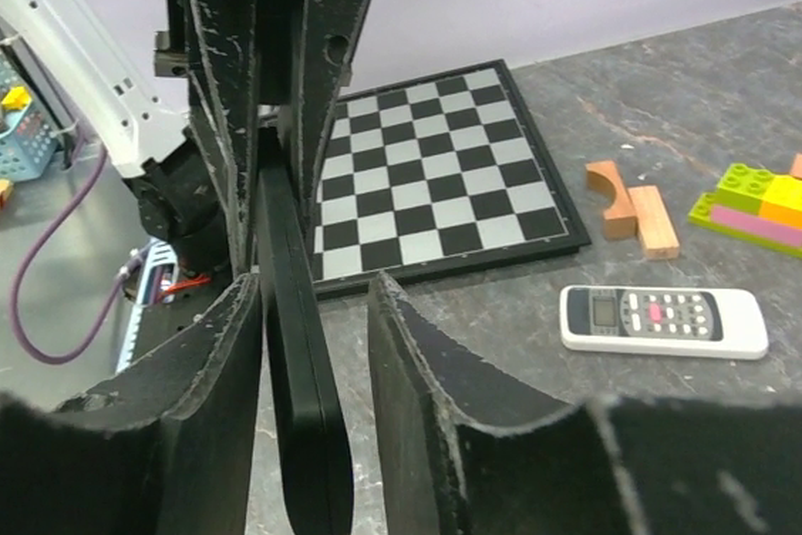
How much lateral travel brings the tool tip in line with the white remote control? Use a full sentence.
Compared with the fingertips, the white remote control sits off to the side by 26 cm to the right.
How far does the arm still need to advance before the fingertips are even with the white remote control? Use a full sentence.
The fingertips would draw level with the white remote control after a forward move of 14 cm.
